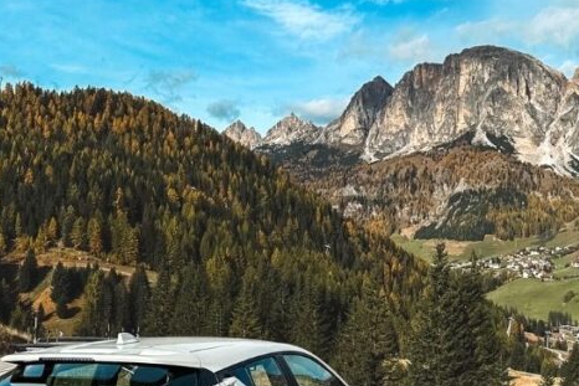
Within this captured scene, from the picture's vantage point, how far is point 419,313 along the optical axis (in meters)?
57.2

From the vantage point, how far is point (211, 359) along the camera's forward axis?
535 cm

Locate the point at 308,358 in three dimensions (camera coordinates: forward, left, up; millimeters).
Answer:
(6740, -182, -1548)

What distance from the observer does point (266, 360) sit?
19.7 feet

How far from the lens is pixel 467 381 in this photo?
53411mm

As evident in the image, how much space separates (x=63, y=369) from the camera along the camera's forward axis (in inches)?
221

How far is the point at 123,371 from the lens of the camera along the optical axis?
5.34 m

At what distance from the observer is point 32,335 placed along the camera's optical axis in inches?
2999

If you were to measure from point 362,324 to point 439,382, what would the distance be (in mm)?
20677

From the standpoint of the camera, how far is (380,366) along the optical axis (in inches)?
2690

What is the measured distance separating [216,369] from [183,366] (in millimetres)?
251

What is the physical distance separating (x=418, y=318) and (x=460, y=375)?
592cm

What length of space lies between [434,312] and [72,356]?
51.9 meters

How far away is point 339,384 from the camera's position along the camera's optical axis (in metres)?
6.91

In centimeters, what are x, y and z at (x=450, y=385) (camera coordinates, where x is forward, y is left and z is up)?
(5340, -1218, -1459)

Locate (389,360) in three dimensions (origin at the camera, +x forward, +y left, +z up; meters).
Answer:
(67.76, -9.50, -15.95)

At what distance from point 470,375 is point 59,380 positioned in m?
52.1
